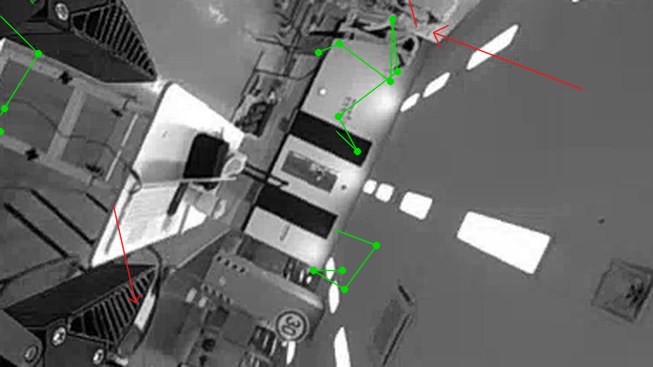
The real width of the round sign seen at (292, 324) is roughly 0.42 meters.
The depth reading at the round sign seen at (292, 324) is 4.76 meters.
